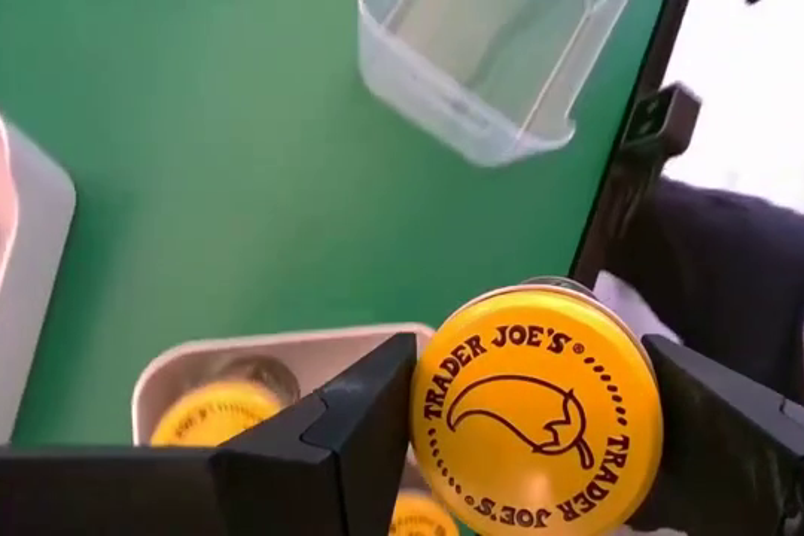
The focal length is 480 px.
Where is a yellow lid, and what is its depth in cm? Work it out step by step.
Pixel: (538, 417)
Edges: (411, 411), (660, 411)
Apparent span = 660 - 411 = 249 px
Physical span ≈ 4.3 cm
Depth = focal length * physical span / apparent span = 480 * 4.3 / 249 = 8.3 cm
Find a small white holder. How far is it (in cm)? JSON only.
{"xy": [32, 188], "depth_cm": 21.1}
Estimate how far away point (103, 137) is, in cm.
25.9
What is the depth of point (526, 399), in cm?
8.1
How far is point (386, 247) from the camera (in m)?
0.309
